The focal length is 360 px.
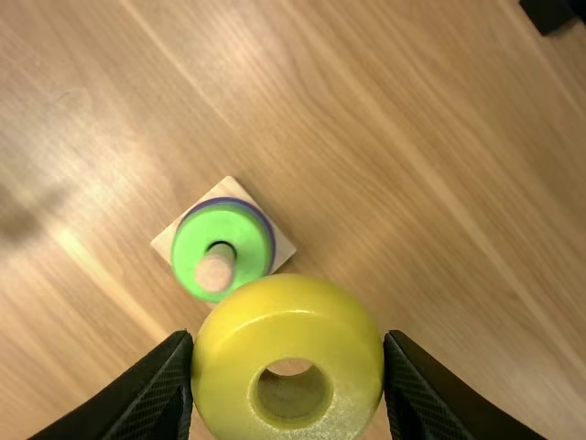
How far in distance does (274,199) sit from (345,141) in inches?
3.30

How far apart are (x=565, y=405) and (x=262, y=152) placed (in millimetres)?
398

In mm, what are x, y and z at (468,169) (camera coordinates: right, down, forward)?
(175, -51, 341)

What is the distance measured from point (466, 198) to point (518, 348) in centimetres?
16.1

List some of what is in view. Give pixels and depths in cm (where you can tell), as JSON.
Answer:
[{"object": "light green ring", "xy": [188, 248]}, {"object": "wooden peg", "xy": [217, 268], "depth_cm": 15.0}, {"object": "yellow ring", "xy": [288, 307]}]

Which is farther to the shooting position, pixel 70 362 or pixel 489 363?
pixel 489 363

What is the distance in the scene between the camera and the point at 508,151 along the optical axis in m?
0.348

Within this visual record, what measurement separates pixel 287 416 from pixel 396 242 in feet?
0.874

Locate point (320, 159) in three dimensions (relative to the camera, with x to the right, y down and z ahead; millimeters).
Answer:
(30, -56, 319)

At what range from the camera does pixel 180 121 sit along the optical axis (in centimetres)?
30.0

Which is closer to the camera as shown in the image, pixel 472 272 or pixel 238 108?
pixel 238 108

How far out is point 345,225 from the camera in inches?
12.71

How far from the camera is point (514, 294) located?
350 mm

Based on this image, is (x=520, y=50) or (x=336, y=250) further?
(x=520, y=50)

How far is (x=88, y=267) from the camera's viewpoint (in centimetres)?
28.9

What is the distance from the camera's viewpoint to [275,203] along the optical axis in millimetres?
313

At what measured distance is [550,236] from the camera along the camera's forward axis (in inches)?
14.03

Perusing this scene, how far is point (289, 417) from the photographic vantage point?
0.085 meters
